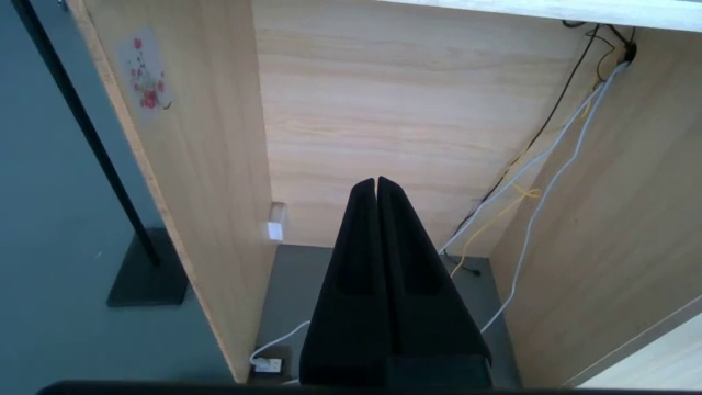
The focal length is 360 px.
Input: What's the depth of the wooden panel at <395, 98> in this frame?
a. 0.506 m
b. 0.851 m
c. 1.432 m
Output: b. 0.851 m
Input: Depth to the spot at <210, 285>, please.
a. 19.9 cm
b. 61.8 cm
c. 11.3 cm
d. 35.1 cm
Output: b. 61.8 cm
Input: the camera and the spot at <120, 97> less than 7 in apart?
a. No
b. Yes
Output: a. No
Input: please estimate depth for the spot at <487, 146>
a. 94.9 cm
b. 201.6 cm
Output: a. 94.9 cm
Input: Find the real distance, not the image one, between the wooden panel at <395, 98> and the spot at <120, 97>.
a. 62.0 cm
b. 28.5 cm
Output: a. 62.0 cm
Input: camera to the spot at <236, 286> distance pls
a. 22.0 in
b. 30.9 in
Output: b. 30.9 in
